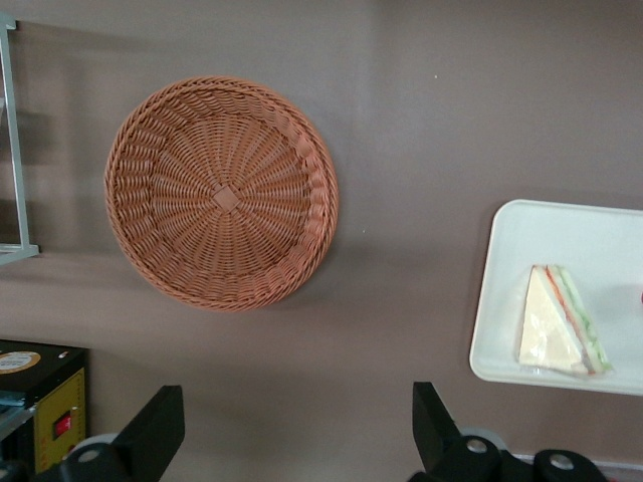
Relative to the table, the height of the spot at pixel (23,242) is 17 mm.
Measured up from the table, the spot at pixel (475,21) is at 0 mm.
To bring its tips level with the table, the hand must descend 388 mm.
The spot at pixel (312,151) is 49 mm above the table.
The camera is 538 mm above the table.
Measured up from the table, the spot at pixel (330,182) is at 56 mm.
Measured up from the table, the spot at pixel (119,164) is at 50 mm.
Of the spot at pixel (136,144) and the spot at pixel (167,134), the spot at pixel (136,144) is higher.
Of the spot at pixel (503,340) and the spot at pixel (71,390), the spot at pixel (503,340) is lower.
